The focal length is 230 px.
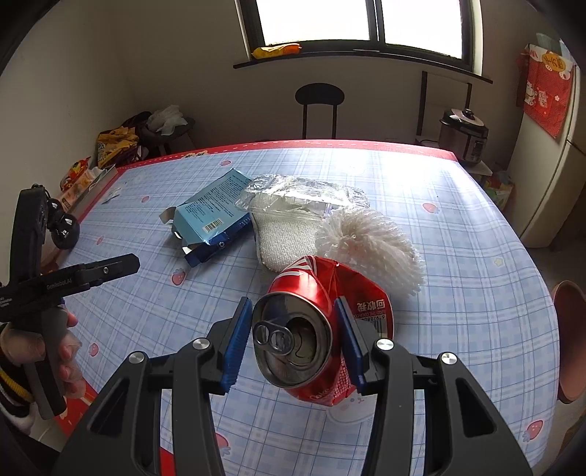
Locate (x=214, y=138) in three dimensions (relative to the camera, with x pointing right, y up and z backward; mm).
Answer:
(-496, 675, -1268)

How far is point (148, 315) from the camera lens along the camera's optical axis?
0.860 ft

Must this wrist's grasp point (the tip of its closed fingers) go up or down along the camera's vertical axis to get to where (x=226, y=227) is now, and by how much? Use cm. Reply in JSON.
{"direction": "up", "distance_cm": 6.1}

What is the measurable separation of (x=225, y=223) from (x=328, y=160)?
9.85 inches

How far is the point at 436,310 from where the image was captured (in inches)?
8.41

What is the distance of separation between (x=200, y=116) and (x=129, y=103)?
561mm

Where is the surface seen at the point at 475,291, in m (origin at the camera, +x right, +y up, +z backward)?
(0.236, -0.061, -0.213)

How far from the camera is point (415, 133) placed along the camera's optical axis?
113.3 cm

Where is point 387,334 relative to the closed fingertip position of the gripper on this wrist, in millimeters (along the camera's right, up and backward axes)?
(64, -25, -6)

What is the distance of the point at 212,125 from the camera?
1198mm

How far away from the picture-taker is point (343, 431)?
152 mm

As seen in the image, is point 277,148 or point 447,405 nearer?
point 447,405

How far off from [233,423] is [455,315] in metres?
0.271

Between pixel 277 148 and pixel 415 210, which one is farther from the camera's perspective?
pixel 277 148

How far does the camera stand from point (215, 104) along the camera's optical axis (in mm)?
1094

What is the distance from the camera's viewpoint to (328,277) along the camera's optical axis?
0.130m

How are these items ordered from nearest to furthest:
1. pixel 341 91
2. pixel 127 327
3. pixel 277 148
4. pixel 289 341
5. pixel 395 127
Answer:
pixel 289 341 → pixel 127 327 → pixel 277 148 → pixel 341 91 → pixel 395 127

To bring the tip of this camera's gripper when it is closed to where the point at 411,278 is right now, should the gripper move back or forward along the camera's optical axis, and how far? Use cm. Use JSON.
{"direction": "forward", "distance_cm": 7.4}

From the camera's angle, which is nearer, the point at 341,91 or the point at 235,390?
the point at 235,390

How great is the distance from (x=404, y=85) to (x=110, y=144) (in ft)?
5.409

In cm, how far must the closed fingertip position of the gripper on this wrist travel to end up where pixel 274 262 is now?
10.3

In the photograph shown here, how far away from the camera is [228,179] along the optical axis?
0.384m

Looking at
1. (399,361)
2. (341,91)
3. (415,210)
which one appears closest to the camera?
(399,361)

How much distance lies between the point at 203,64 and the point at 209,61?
39mm

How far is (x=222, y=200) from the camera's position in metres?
0.360

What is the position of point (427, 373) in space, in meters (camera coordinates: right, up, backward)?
(0.050, -0.047, -0.061)

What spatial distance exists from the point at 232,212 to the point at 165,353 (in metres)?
0.228
